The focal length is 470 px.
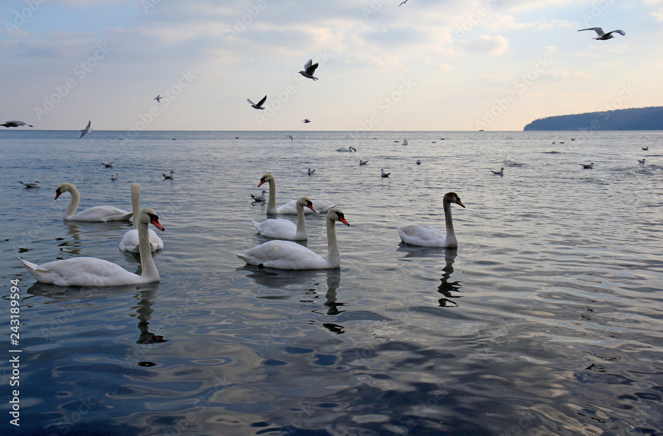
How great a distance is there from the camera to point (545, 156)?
152 ft

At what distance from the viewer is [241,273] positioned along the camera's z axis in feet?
25.0

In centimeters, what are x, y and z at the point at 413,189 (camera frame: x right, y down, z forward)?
(348, -120, 1977)

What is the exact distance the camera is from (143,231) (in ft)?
22.9

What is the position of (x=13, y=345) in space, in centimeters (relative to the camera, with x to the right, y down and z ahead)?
(-329, 132, 481)

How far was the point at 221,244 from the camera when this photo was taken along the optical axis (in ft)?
31.6

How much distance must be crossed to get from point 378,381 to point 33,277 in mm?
5732

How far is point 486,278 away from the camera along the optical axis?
7.34 metres

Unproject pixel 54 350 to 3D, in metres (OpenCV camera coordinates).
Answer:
(-2.81, 1.34, 4.71)

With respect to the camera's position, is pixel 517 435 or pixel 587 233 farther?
pixel 587 233

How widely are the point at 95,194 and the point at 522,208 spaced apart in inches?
617

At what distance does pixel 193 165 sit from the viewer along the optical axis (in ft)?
109

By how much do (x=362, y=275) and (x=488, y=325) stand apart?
97.9 inches

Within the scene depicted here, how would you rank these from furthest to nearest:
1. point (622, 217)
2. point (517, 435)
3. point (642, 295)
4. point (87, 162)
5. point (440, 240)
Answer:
point (87, 162), point (622, 217), point (440, 240), point (642, 295), point (517, 435)

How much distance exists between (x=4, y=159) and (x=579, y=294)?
1732 inches

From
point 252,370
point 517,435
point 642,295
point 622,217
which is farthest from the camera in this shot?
point 622,217

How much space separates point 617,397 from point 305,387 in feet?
8.71

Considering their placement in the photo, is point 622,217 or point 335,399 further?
point 622,217

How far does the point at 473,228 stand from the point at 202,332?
309 inches

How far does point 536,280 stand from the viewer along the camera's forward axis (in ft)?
23.6

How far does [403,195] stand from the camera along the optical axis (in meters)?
17.8

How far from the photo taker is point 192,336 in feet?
16.8

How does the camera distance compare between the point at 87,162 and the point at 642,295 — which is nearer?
the point at 642,295
